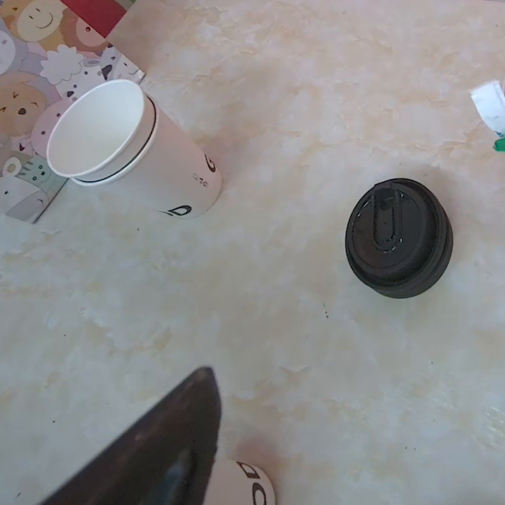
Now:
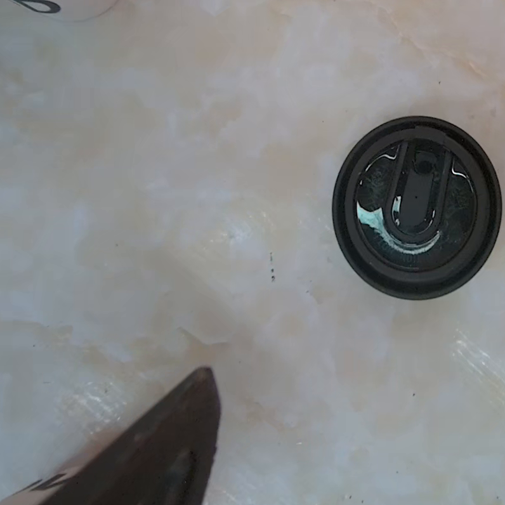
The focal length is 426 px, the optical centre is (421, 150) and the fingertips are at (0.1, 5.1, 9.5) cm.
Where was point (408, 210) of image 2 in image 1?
[382, 232]
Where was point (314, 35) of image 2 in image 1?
[323, 169]
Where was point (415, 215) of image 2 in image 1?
[387, 233]
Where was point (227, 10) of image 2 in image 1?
[274, 176]
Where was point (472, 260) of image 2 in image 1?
[430, 246]
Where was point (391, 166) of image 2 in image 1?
[366, 212]
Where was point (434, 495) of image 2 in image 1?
[464, 430]
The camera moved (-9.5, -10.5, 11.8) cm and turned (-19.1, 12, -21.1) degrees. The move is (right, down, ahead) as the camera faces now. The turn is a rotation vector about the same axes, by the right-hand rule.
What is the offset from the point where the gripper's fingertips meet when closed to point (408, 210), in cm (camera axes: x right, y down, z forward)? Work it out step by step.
Match in image 1: (382, 232)
Lens distortion: small
With the camera's turn undone = (382, 232) rotated by (19.1, -12, 21.1) degrees = (288, 54)
Disparity in y = 54 - 210 = -156 px
Pixels from centre = 54 - 150 = -96 px
Depth = (focal length * move down - pixels from centre * move ahead) / disparity = (426 * (-10.5) - (-96) * 11.8) / (-156) = (-4473 - (-1132.8)) / (-156) = -3340.2 / (-156) = 21.4 cm
Right of the camera: about -0.7 cm
Down from the camera: about 2.8 cm
Offset = (right, down, depth) - fingertips = (-0.7, 2.8, 21.4) - (0.1, 5.1, 9.5) = (-0.8, -2.3, 11.9) cm
Is that point where the fingertips would close? no
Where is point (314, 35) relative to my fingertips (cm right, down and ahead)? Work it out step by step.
Match in image 1: (323, 169)
Lens distortion: small, but non-square pixels can throw off triangulation
Depth: about 26.7 cm
Right of the camera: about -6.7 cm
Down from the camera: about -6.7 cm
Offset = (right, down, depth) - fingertips = (-6.7, -6.7, 26.7) - (0.1, 5.1, 9.5) = (-6.8, -11.8, 17.2) cm
Is that point where the fingertips would close? no
